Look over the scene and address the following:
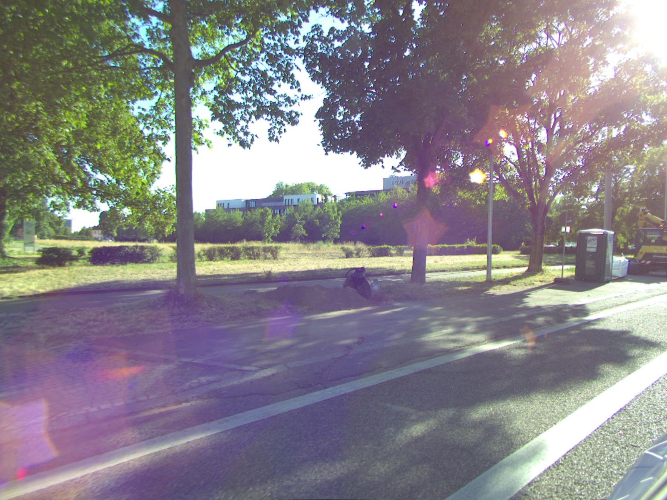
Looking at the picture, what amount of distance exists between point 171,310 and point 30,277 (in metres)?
6.29

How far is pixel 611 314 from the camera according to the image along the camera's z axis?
32.1 ft

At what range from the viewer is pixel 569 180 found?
61.0 ft

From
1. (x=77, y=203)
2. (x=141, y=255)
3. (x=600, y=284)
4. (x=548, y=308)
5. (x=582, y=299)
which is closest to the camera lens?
(x=548, y=308)

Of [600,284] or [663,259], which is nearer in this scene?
[600,284]

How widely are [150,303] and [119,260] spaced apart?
10.8 m

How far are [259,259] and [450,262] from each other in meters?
10.2

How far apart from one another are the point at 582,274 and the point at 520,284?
5.71m

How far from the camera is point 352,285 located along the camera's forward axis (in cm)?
1098

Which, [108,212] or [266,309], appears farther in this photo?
[108,212]

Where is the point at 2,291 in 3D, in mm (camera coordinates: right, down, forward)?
(-7645, 933, 9406)

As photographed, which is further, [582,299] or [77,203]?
[77,203]

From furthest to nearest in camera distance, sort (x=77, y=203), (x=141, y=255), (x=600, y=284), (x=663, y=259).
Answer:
(x=663, y=259) → (x=77, y=203) → (x=141, y=255) → (x=600, y=284)

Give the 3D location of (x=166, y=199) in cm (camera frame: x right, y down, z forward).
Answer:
(-701, -203, 1718)

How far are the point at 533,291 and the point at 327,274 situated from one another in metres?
7.11

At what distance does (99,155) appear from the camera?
52.9ft

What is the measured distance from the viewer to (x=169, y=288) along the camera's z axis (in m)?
8.24

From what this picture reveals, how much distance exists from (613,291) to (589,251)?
5449 mm

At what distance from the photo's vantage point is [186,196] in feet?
26.4

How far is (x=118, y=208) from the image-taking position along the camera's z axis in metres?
20.8

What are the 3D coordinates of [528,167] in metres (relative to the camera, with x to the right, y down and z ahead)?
(9.52, -3.88, 20.37)

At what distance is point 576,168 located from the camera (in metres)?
18.9

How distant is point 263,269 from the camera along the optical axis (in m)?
15.5
